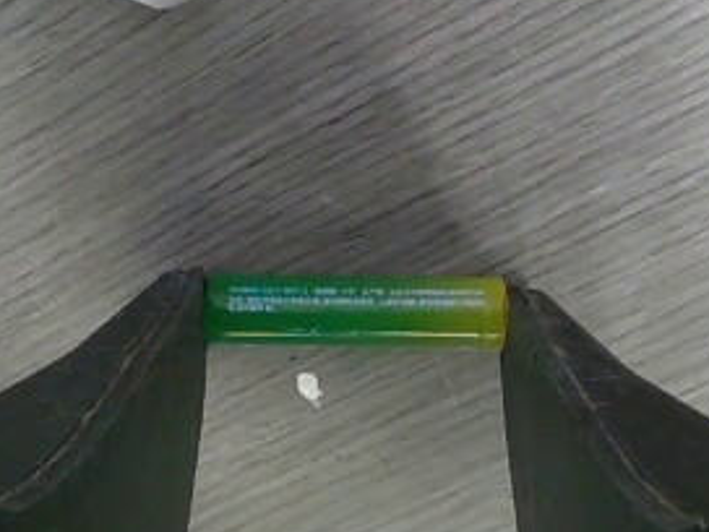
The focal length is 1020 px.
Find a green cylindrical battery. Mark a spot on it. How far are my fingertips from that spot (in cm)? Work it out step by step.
Where the fingertips would meet: at (355, 313), depth: about 14.9 cm
Green cylindrical battery: at (251, 309), depth: about 14.2 cm
Forward = object depth - fingertip depth = 14.2 - 14.9 = -0.7 cm
Right of the fingertips: about -1.4 cm
Down from the fingertips: about -0.1 cm
Total distance = sqrt(forward^2 + right^2 + down^2) = sqrt((-0.7)^2 + (-1.4)^2 + (-0.1)^2) = 1.6 cm
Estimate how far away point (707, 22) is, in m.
0.138
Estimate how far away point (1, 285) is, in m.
0.152
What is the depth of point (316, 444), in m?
0.159
